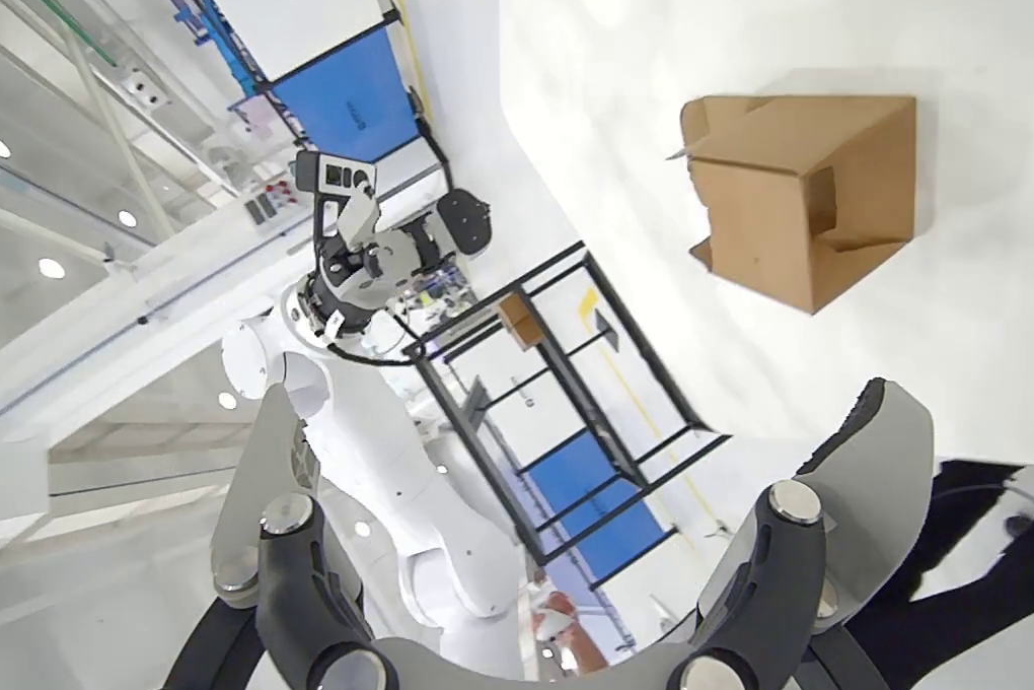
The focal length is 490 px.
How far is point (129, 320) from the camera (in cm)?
346.7
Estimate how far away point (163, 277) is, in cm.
361.5
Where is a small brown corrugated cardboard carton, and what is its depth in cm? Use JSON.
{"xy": [805, 187], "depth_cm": 22.2}
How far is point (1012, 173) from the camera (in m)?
0.203
